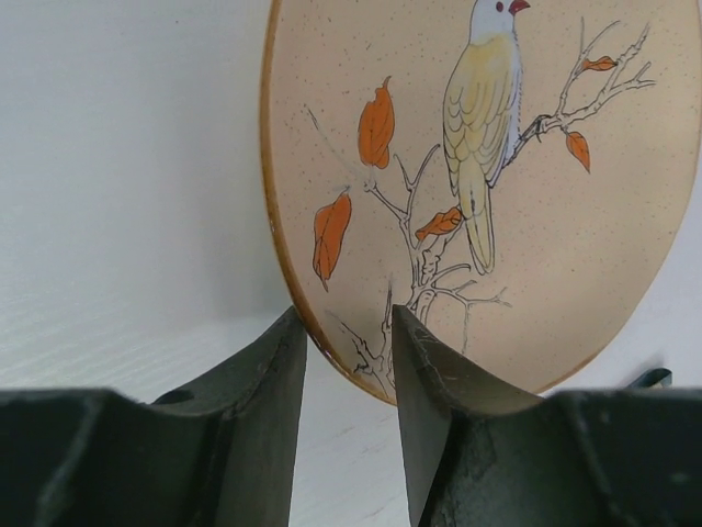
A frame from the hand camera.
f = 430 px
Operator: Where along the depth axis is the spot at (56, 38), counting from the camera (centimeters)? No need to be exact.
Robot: 11cm
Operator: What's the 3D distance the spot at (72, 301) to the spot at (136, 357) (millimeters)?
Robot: 25mm
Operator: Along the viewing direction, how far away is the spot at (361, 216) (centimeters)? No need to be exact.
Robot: 14cm
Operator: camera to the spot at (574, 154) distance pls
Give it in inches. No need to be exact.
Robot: 7in
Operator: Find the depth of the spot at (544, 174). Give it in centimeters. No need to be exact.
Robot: 18cm
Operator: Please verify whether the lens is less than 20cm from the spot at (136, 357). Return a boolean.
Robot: True
